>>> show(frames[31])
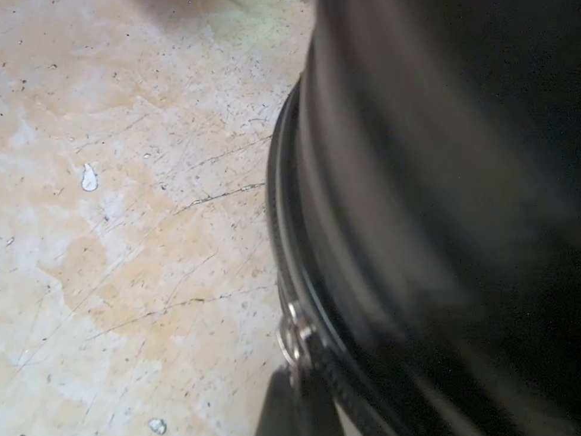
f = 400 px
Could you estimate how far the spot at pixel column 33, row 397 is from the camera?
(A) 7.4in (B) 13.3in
A
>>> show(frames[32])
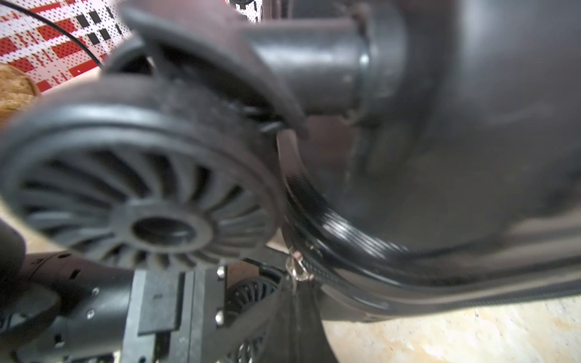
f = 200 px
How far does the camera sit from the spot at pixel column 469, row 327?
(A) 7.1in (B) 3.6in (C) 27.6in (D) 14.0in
A
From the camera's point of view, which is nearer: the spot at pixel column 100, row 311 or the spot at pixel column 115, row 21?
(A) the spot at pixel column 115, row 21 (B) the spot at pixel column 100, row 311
B
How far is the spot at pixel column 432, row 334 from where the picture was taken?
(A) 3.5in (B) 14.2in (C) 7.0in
C
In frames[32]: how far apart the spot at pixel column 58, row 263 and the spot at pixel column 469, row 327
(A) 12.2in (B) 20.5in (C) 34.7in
A
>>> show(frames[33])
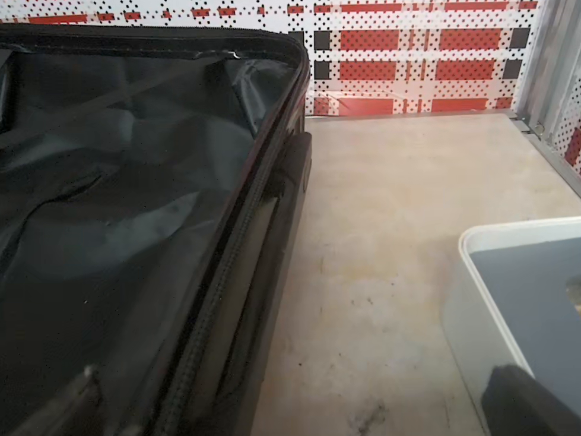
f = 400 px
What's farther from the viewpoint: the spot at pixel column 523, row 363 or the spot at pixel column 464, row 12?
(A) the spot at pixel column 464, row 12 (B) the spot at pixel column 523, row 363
A
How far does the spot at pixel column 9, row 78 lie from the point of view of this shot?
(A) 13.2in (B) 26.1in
A
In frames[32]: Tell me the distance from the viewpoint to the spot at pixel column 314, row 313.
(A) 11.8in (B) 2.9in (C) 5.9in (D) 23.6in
B
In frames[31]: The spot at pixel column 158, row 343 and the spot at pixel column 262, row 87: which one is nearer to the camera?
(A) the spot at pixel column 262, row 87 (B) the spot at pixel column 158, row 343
B
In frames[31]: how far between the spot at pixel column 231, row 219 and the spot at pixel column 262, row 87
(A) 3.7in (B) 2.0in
A
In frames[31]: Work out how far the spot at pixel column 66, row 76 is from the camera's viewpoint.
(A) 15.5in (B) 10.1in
B
